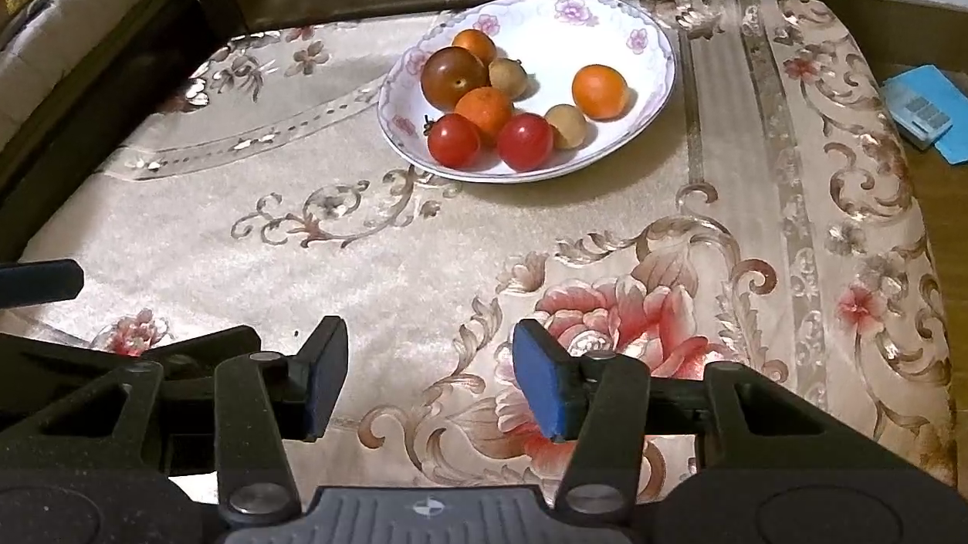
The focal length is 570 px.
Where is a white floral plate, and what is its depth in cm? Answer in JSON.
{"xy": [555, 32], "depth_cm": 37.5}
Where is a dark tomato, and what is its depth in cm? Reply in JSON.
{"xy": [526, 140], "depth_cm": 28.6}
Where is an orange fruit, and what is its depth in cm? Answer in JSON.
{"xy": [598, 89], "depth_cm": 30.3}
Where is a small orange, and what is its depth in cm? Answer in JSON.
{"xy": [482, 106], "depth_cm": 31.2}
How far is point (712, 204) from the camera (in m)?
0.264
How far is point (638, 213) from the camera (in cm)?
27.5
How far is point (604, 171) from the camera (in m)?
0.300
